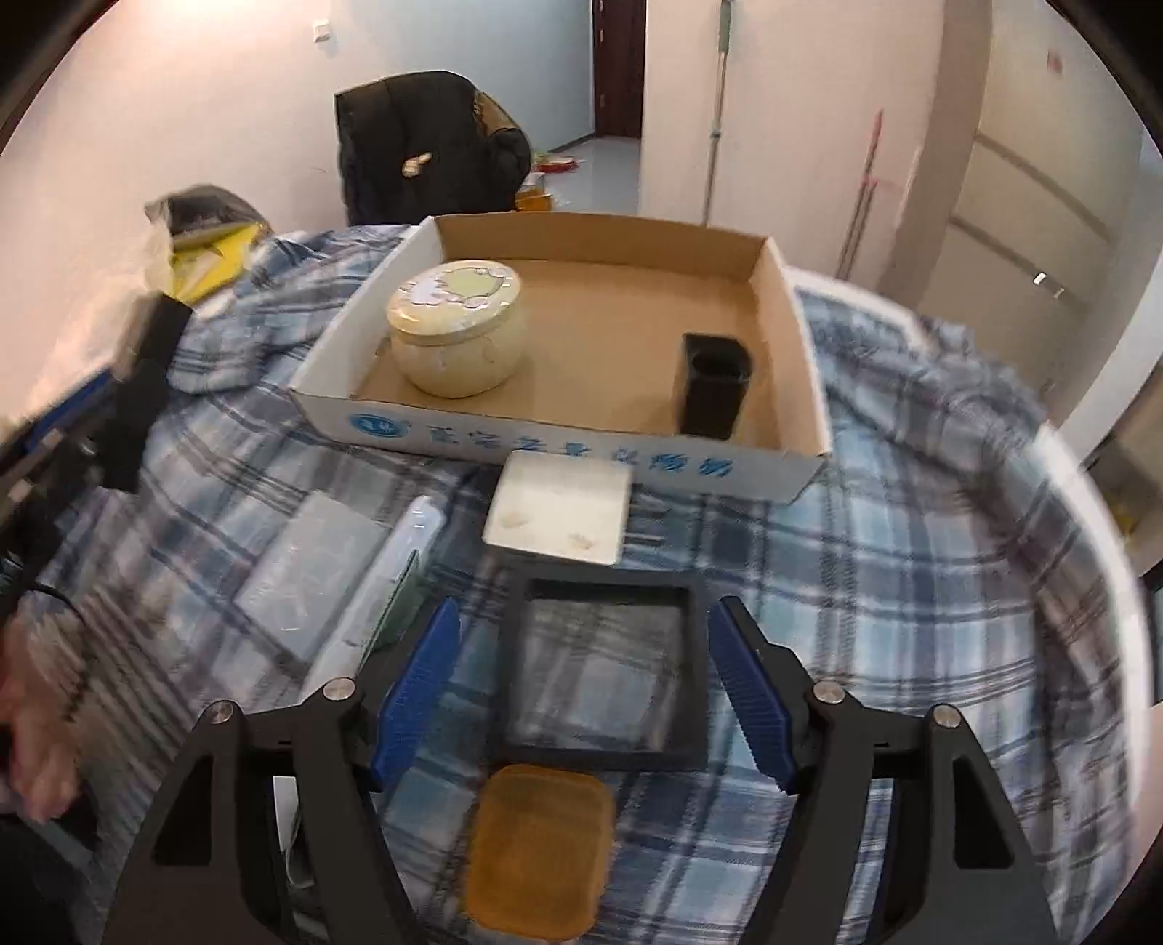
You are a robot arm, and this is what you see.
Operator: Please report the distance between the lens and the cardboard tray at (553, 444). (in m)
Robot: 0.173m
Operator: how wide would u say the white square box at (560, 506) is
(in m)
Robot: 0.050m
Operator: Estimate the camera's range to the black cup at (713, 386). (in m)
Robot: 0.178m
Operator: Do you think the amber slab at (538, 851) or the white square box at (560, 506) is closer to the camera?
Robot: the amber slab
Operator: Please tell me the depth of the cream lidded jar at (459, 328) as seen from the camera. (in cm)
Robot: 18.4cm
